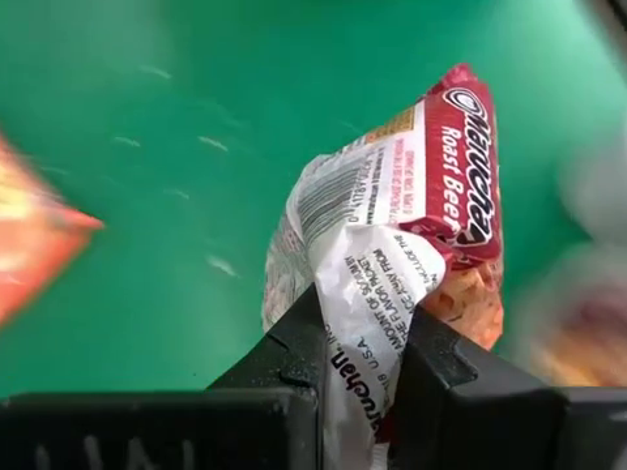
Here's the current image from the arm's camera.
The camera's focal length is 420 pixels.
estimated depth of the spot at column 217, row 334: 28.5 centimeters
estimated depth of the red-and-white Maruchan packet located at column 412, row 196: 9.8 centimeters
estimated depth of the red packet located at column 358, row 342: 7.9 centimeters
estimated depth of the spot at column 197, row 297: 29.1 centimeters
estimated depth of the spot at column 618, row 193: 26.8 centimeters
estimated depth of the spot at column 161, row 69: 33.1 centimeters
